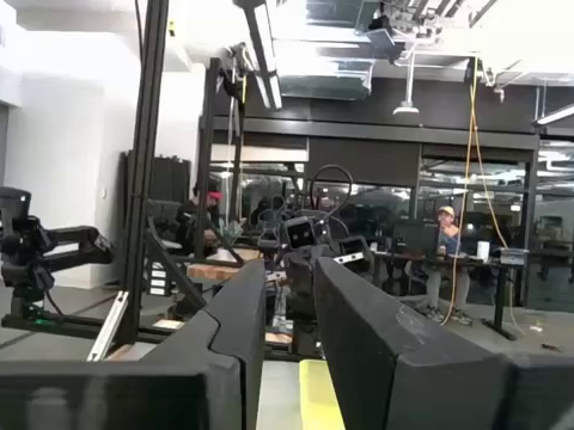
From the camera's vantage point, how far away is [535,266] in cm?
441.1

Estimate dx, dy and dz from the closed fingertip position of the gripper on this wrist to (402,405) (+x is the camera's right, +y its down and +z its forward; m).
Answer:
(0.014, 0.010, -0.052)

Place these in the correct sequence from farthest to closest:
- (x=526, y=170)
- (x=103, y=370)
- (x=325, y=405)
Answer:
(x=526, y=170) > (x=325, y=405) > (x=103, y=370)

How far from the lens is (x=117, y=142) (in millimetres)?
4138

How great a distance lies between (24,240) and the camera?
28.97 inches

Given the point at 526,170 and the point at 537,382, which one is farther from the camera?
the point at 526,170

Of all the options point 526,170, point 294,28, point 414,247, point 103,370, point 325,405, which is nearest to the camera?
point 103,370

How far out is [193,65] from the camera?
4042 millimetres

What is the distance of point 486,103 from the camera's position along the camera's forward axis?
453.0 centimetres

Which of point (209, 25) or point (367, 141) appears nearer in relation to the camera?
point (209, 25)

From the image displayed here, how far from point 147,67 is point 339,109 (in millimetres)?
4020

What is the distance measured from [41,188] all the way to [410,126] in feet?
13.459

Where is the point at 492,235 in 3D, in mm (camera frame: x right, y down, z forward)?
(2240, 229, 4429)

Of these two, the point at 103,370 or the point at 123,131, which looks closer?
the point at 103,370

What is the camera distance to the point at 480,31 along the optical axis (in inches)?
145.93

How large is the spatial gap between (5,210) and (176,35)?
3.527m

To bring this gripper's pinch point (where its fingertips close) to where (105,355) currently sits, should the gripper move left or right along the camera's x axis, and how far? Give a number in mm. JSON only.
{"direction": "left", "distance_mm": 337}

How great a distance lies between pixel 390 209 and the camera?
14.835ft

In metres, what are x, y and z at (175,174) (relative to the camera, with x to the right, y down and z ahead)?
(-1.089, -0.389, 3.720)

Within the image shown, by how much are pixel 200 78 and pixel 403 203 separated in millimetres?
2625

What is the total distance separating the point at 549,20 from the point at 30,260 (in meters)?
4.317

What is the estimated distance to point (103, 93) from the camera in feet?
12.747

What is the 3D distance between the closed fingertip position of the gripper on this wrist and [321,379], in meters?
0.531

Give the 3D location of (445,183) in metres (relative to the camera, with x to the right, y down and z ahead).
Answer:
(1.772, -0.358, 4.511)

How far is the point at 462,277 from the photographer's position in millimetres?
4357

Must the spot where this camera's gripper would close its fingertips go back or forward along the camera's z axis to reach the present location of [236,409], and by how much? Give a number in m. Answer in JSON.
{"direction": "back", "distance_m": 0.051}

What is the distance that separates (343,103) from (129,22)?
245.5 cm
